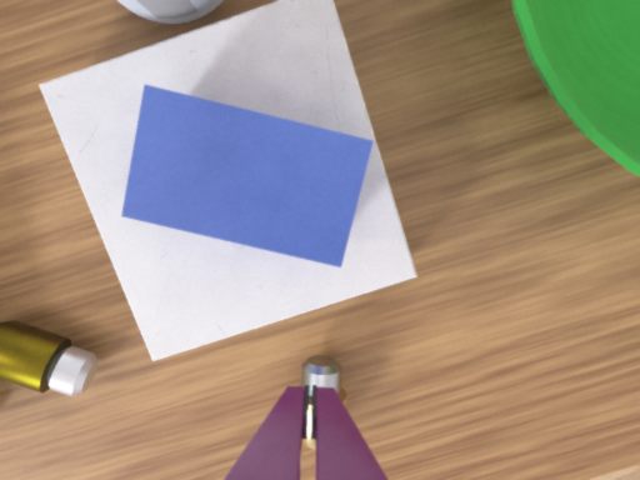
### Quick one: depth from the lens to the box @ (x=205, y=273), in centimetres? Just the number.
17.9

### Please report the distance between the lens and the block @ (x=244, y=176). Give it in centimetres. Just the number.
13.3

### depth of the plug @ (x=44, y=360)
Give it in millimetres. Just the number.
188

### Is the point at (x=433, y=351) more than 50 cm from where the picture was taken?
nope

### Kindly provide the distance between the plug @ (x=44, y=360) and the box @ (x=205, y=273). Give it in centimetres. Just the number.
7.2

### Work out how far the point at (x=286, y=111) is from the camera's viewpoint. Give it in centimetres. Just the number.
17.0

